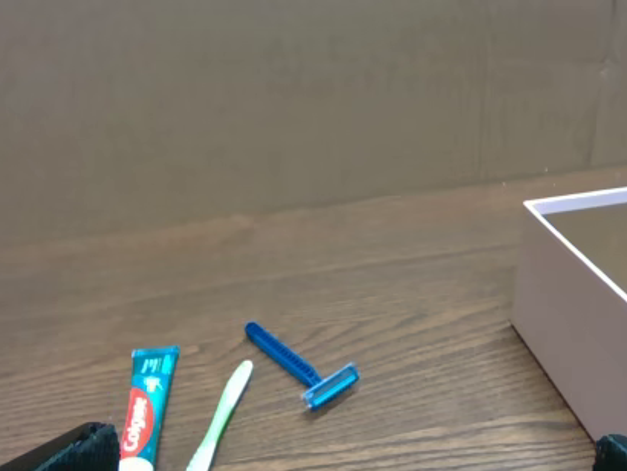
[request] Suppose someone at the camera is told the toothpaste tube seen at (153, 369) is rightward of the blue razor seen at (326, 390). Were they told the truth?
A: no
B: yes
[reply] A
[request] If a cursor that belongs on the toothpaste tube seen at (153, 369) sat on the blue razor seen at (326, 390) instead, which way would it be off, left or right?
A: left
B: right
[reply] B
